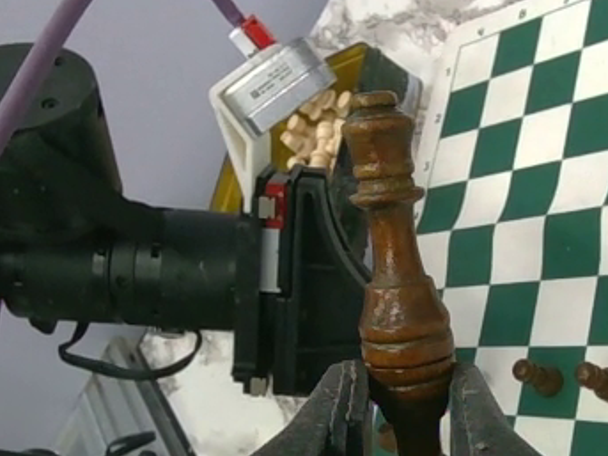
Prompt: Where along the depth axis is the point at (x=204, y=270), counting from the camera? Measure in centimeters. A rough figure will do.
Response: Around 34 centimeters.

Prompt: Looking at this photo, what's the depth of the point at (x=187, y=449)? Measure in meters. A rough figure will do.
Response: 0.65 meters or so.

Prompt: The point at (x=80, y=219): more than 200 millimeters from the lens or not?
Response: yep

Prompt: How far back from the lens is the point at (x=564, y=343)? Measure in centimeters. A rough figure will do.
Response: Roughly 37 centimeters.

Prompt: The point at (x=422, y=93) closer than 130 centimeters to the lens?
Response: yep

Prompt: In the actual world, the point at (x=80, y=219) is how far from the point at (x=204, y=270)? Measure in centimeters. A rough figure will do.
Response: I'd say 5 centimeters.

